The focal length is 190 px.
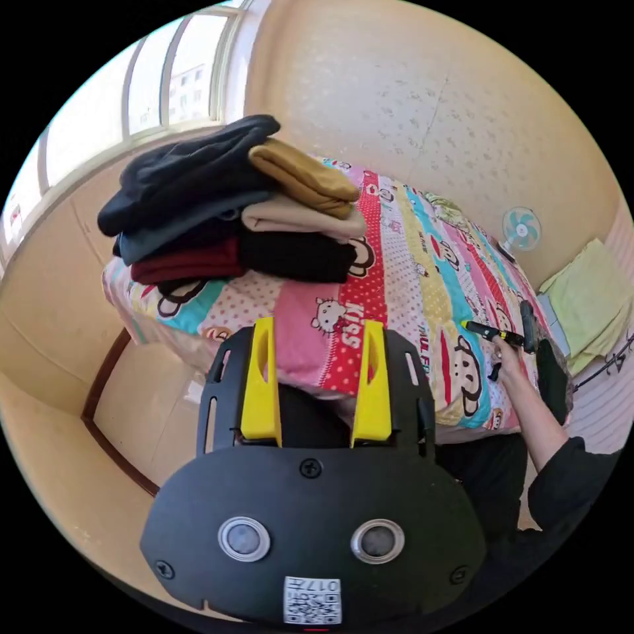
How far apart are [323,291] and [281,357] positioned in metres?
0.157

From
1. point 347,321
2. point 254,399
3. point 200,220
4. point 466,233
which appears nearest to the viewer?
point 254,399

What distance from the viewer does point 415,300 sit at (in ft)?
1.347

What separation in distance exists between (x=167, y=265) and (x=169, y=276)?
0.024m

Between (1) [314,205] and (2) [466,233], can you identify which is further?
(2) [466,233]

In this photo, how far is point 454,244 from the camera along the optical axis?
0.731 meters

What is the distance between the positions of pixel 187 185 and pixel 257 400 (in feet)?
0.944

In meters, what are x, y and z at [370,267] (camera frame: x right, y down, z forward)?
(0.124, -0.140, 0.440)

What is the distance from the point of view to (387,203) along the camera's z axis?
2.541 ft

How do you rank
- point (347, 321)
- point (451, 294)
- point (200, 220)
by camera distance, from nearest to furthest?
point (200, 220) → point (347, 321) → point (451, 294)

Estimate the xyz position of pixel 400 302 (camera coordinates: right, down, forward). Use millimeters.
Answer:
(182, -49, 398)

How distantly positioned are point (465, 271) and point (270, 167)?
29.96 inches

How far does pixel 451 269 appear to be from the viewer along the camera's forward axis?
0.567 meters

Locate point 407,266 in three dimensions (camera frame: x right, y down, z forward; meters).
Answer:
(0.248, -0.162, 0.480)

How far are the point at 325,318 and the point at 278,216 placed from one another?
0.187m

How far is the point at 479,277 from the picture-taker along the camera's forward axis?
2.001ft

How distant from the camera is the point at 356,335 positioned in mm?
309

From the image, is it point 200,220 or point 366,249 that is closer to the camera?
point 200,220

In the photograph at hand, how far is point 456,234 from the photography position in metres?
0.832

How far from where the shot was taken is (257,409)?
0.222 feet

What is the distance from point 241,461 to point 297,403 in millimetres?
241

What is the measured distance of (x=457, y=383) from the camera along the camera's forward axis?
0.305 metres
